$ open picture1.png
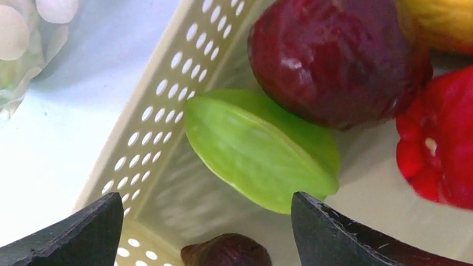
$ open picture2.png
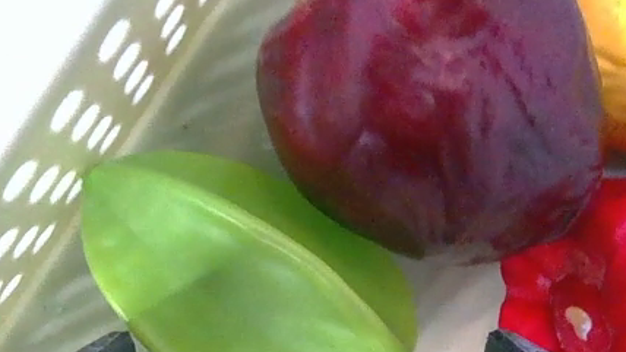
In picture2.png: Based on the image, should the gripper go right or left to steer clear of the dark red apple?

Left.

